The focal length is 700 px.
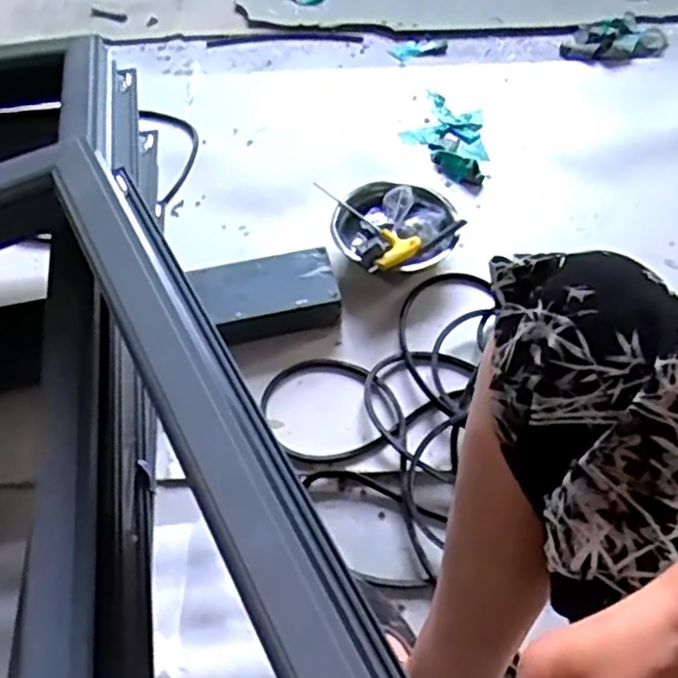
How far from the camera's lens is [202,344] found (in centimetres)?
50.0

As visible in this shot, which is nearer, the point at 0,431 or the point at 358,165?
the point at 0,431

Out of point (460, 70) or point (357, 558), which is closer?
point (357, 558)

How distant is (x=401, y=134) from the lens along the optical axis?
1.241 metres

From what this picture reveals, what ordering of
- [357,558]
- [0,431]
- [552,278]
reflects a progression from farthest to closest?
[0,431]
[357,558]
[552,278]

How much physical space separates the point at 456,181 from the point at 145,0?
0.824 meters

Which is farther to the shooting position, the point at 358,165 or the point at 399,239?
the point at 358,165

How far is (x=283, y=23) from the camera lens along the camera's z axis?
1.435 m

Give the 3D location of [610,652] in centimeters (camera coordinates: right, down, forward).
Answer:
(13.3, 15.3, 34.2)

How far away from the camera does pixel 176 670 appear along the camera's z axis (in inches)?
28.67

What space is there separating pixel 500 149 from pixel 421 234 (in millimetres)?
304

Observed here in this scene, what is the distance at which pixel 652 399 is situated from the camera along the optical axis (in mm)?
416

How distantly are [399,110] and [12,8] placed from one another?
883 millimetres

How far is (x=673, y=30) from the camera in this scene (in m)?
1.359

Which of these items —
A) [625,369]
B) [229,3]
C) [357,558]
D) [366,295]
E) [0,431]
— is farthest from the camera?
[229,3]

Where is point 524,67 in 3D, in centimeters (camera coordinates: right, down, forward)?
(34.5, -50.6, 130.0)

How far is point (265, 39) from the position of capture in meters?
1.413

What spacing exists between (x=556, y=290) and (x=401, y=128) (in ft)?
2.799

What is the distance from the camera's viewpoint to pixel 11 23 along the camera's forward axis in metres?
1.472

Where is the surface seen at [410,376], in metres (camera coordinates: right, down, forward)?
(0.096, 0.050, 0.932)

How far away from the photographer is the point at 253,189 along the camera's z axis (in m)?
1.178

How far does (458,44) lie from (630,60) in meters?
0.323

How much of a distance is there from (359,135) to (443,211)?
11.44 inches
